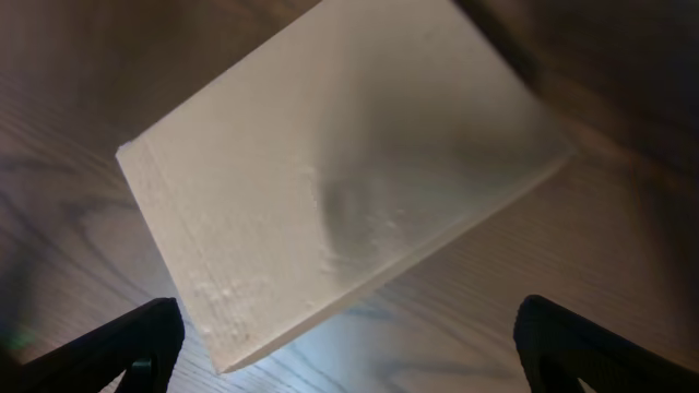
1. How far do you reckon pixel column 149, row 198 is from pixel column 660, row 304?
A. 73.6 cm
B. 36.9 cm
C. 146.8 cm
B
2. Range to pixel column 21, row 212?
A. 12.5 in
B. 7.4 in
A
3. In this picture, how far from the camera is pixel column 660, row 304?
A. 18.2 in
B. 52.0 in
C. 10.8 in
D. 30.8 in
C
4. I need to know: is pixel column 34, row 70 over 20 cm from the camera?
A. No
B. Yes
B
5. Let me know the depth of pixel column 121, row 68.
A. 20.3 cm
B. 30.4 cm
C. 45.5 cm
B
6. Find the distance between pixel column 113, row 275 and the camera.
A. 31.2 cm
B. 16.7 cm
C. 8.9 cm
A
